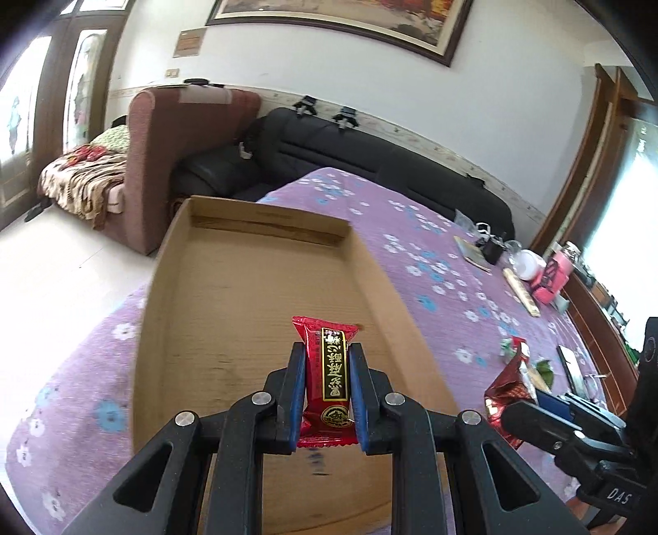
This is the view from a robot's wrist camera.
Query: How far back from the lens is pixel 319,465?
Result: The camera is 129 mm from pixel 319,465.
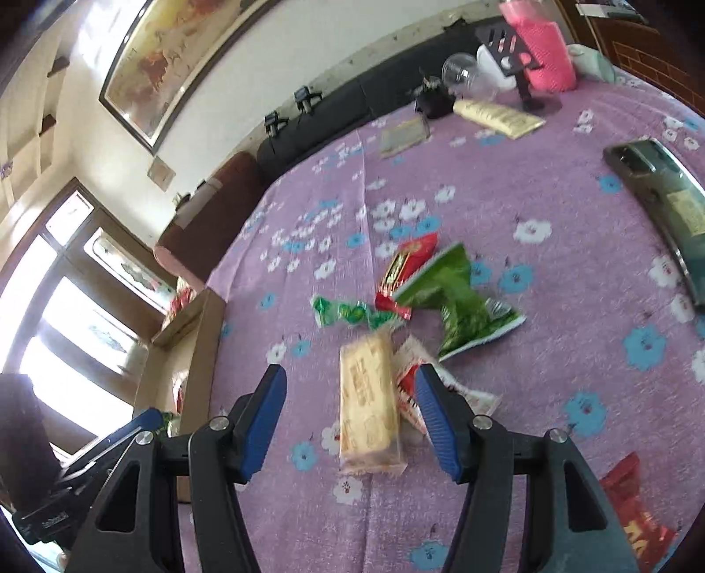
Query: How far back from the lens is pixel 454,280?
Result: The camera is 131 mm from pixel 454,280.
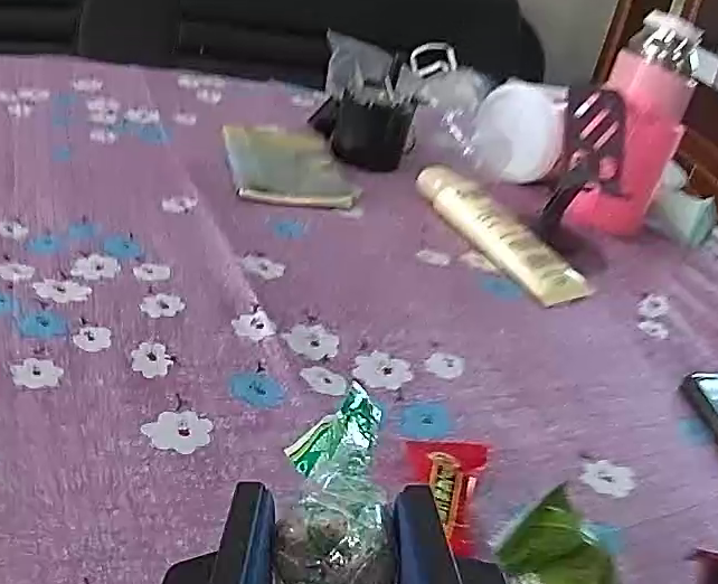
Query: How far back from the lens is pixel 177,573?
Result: The camera is 92 mm from pixel 177,573.
